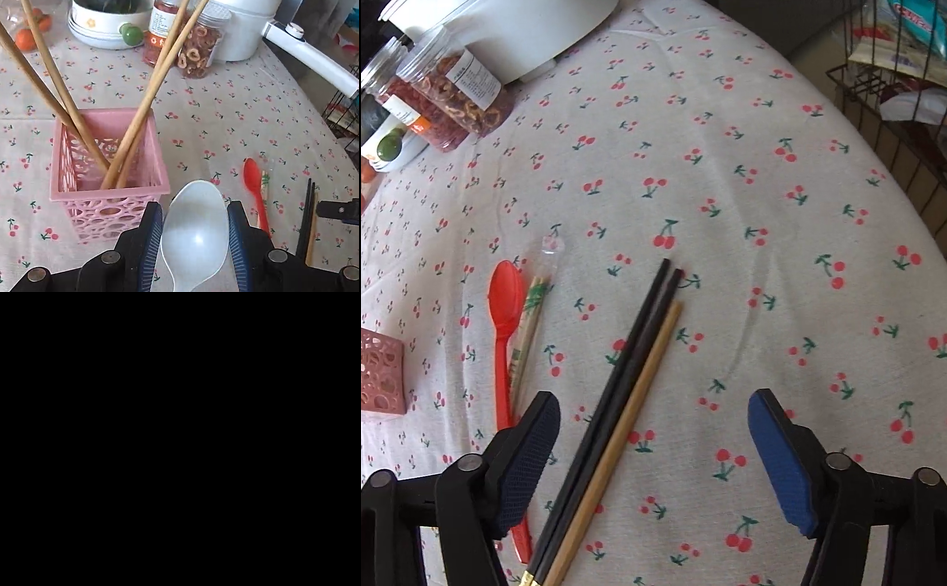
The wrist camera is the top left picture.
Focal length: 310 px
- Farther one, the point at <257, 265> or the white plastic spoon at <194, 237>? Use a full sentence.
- Given the point at <257, 265> and the white plastic spoon at <194, 237>, the farther one from the lens is the white plastic spoon at <194, 237>.
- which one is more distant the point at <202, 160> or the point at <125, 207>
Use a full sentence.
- Out of the point at <202, 160> and the point at <125, 207>, the one further from the camera is the point at <202, 160>.
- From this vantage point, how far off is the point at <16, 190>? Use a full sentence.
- The camera is separated from the point at <16, 190> by 8.8 inches.
